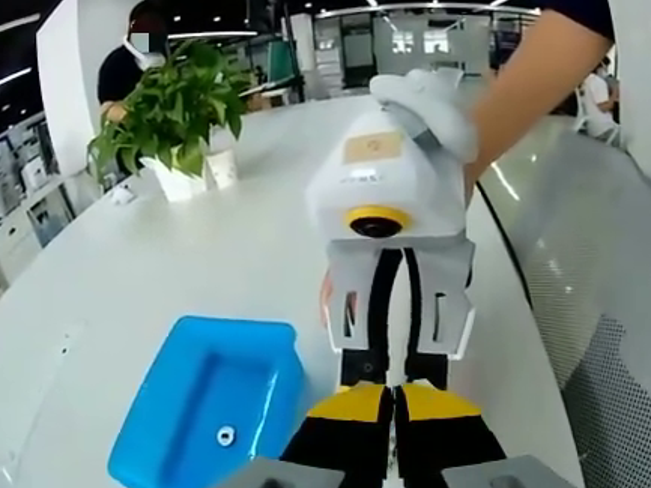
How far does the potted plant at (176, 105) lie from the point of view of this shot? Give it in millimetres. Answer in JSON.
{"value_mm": 498}

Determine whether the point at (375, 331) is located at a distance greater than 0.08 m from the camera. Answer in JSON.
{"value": true}

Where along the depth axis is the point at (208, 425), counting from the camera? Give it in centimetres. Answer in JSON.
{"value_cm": 22.5}

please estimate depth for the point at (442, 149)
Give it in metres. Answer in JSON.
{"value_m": 0.131}

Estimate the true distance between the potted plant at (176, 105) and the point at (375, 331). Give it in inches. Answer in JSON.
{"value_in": 21.1}

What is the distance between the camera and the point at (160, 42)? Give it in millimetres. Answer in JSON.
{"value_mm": 1205}

